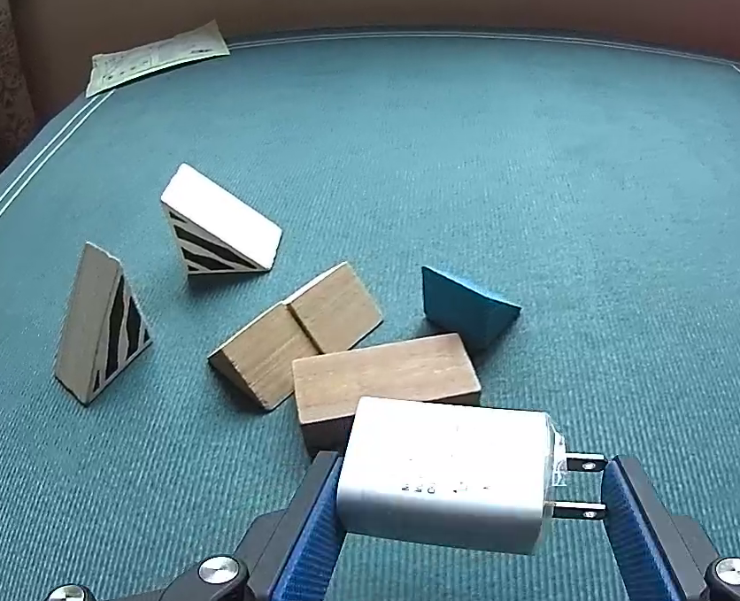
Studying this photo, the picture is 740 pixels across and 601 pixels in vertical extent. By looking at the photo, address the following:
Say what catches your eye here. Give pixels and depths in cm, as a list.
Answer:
- white plug charger [447, 488]: 10.2 cm
- blue wedge [469, 317]: 19.4 cm
- paper sheet [155, 58]: 47.8 cm

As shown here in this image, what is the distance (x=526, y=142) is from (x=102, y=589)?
312mm

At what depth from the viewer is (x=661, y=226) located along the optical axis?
247mm

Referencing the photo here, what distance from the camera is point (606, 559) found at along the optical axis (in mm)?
135

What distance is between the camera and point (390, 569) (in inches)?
5.62

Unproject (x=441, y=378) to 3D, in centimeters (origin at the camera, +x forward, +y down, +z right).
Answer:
(17.5, 2.5, 2.3)

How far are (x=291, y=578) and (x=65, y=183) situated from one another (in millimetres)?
340

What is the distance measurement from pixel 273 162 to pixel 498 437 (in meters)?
0.25

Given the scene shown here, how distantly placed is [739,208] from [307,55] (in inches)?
14.65

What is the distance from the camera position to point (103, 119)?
399 millimetres

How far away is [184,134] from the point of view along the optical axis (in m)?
0.35

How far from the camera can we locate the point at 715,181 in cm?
27.8

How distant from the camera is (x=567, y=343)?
197mm

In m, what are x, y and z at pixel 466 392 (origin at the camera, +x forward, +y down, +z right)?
(0.170, 0.029, 0.031)

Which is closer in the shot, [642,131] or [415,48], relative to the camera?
[642,131]

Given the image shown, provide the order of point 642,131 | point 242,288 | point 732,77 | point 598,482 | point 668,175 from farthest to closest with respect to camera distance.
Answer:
point 732,77 > point 642,131 > point 668,175 > point 242,288 > point 598,482

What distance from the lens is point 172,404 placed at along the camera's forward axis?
192 millimetres

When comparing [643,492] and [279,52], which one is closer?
[643,492]
